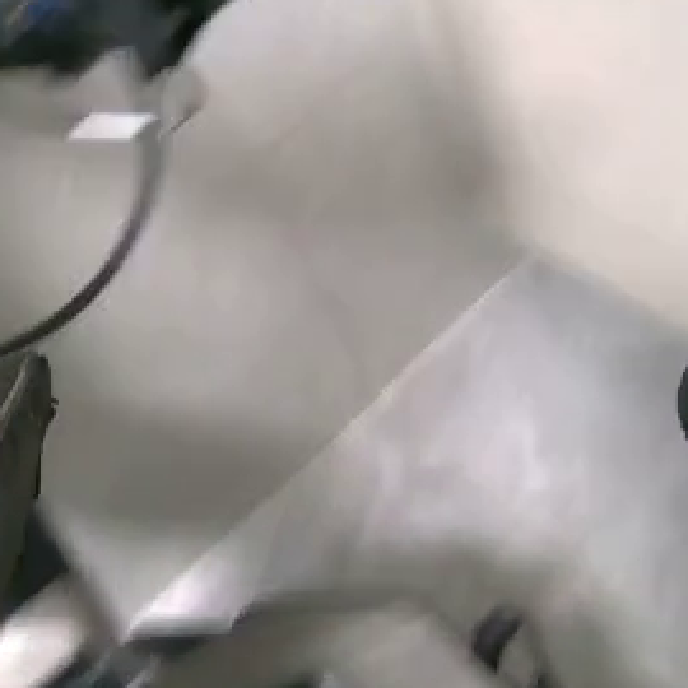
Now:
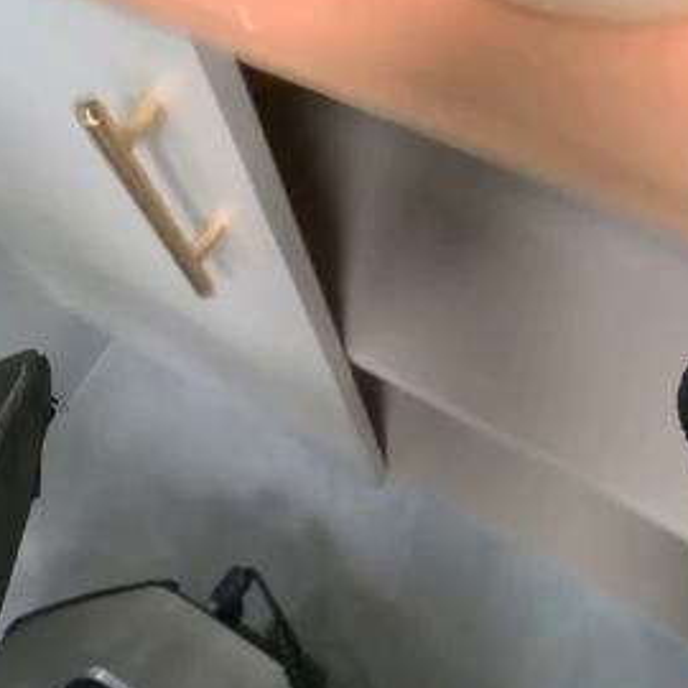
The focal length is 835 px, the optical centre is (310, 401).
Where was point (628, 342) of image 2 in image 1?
out of view
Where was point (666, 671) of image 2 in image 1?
out of view
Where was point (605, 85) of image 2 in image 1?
out of view
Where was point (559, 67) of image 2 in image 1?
out of view
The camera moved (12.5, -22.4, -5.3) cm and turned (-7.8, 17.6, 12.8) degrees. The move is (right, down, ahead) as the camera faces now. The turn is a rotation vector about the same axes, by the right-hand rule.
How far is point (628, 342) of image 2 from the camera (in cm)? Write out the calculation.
In image 1: out of view, so can't triangulate
Estimated depth ≈ 56.1 cm
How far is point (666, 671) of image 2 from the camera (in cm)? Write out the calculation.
In image 1: out of view, so can't triangulate
Estimated depth ≈ 84.8 cm
